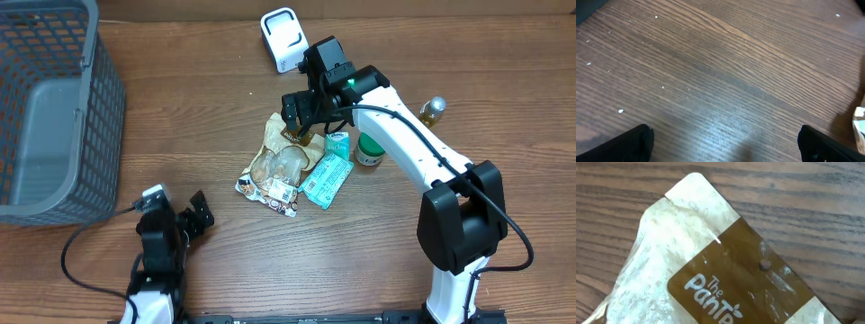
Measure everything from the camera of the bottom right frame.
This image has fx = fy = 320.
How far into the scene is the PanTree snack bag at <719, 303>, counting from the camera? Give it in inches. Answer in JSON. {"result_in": 7.5}
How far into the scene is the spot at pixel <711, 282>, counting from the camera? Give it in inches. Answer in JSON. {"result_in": 7.6}
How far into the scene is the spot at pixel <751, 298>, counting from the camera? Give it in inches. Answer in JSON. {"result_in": 7.7}
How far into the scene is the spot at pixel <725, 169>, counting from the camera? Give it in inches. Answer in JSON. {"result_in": 8.3}
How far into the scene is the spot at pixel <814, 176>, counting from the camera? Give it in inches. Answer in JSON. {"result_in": 7.7}
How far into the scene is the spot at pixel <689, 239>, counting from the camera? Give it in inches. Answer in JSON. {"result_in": 7.8}
